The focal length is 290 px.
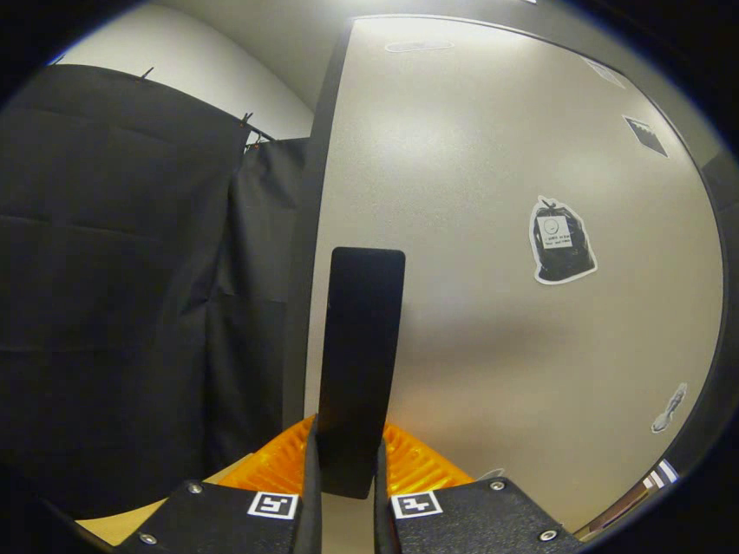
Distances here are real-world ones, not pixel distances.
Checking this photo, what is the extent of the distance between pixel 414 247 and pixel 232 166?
1.279 m

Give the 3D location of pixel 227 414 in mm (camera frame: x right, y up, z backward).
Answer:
(-493, -548, -777)

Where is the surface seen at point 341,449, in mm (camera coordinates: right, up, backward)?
(-11, -92, -107)

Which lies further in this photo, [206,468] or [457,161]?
[206,468]

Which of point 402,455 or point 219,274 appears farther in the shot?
point 219,274

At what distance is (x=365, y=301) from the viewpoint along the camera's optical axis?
0.371 feet

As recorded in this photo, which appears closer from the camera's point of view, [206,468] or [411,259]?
[411,259]

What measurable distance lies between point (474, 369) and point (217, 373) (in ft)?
3.023

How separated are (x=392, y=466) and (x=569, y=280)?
0.144 m

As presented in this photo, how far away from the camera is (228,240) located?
38.45 inches

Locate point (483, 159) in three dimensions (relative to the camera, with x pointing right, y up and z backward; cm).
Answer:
(7.2, 8.4, -15.0)

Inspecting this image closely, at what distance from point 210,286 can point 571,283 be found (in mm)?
1032

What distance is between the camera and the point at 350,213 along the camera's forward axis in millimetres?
166

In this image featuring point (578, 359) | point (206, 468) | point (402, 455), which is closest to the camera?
point (402, 455)

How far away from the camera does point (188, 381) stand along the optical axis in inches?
29.03

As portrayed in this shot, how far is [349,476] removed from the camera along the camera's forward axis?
10.6 centimetres

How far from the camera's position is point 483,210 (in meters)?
0.148

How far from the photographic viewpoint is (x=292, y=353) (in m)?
0.159

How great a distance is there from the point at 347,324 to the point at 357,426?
2.09 inches

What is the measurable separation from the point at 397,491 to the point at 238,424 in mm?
990

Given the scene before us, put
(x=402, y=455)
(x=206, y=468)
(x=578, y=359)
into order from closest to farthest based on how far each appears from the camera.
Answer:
1. (x=402, y=455)
2. (x=578, y=359)
3. (x=206, y=468)

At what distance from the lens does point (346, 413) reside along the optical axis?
0.109 m

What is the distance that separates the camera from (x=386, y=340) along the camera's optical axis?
110 millimetres
